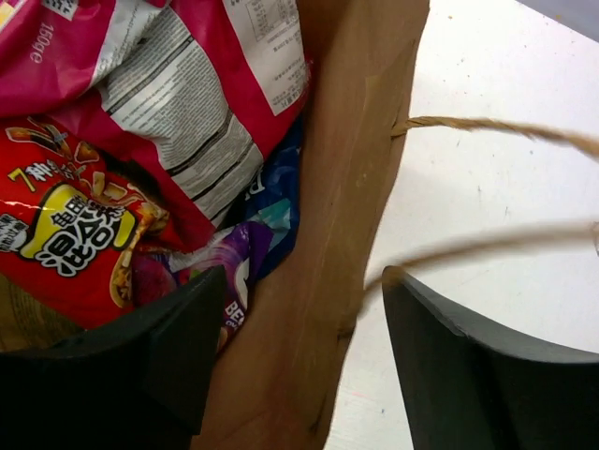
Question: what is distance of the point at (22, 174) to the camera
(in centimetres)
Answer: It's 15 centimetres away.

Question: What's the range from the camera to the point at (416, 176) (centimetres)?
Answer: Somewhere near 42 centimetres.

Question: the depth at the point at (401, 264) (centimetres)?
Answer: 41 centimetres or so.

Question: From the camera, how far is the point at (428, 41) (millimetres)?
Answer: It's about 445 millimetres away.

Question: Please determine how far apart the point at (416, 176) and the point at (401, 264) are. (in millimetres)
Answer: Looks like 103 millimetres.

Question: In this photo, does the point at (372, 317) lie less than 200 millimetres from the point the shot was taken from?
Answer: No

